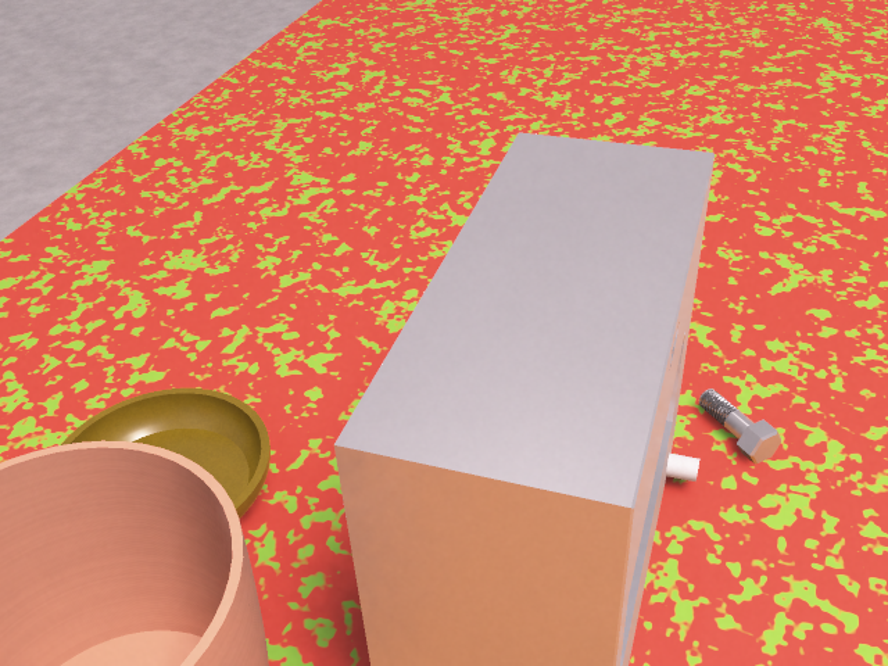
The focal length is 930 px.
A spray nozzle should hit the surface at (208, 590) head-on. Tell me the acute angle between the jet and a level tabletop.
~6°
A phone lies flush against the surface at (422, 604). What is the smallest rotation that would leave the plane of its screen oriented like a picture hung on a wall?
~0°
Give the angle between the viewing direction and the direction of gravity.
~52°
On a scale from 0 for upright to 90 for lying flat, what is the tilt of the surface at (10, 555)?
~2°
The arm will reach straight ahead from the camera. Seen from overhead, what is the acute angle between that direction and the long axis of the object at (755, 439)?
~26°
